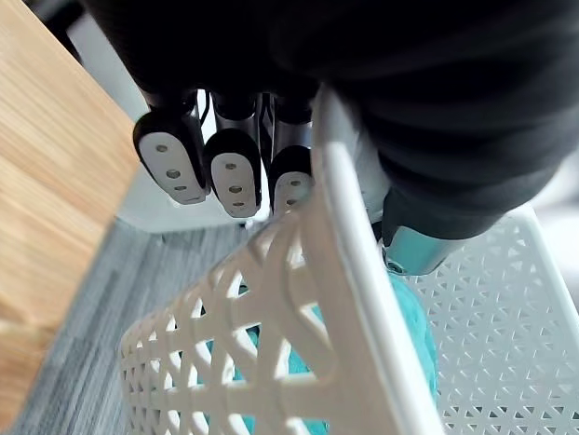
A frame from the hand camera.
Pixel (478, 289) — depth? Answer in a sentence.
Its depth is about 19.7 cm.
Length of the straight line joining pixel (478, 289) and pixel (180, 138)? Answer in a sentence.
My estimate is 21.4 cm.
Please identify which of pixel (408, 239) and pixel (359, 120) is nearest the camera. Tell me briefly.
pixel (359, 120)
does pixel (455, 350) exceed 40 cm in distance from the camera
No
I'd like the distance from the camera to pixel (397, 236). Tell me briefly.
Somewhere near 9.3 cm.
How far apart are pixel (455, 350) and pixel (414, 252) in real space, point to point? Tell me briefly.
About 15.9 cm.
